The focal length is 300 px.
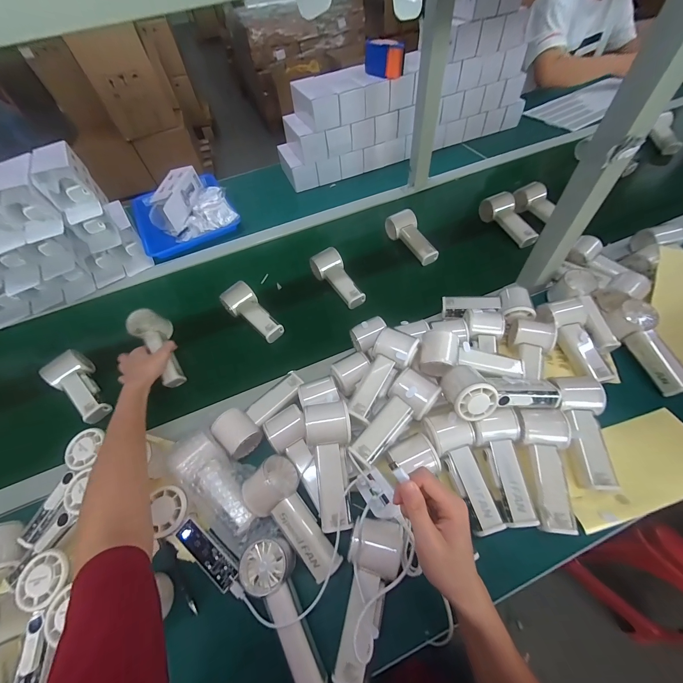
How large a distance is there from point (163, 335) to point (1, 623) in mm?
403

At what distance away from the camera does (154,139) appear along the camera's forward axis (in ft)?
6.712

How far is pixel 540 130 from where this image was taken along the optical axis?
100.6 cm

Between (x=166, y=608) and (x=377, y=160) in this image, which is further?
(x=377, y=160)

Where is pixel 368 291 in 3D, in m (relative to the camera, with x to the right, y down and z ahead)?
(0.067, -0.126, 0.747)

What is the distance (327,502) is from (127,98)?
2620 mm

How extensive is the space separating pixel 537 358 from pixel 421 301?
311 millimetres

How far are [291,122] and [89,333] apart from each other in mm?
857

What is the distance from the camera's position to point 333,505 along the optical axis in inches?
14.31

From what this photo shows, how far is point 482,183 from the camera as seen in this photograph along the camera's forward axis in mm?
1130

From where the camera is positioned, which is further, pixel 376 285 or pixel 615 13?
pixel 615 13

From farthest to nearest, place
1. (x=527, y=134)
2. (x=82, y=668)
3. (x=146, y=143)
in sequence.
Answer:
1. (x=146, y=143)
2. (x=527, y=134)
3. (x=82, y=668)

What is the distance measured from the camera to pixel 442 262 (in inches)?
29.50

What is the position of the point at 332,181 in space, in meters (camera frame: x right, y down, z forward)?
(-0.028, -0.483, 0.893)

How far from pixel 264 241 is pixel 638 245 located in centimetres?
85.4

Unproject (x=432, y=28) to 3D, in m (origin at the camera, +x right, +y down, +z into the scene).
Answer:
(0.181, -0.619, 0.585)

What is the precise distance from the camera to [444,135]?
94.0cm

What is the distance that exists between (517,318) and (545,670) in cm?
98.4

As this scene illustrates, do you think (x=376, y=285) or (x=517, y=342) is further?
(x=376, y=285)

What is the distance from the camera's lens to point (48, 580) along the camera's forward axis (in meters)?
0.345

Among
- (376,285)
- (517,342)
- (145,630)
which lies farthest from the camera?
(376,285)

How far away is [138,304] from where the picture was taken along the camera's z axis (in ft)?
2.943

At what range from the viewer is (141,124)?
196.1 cm
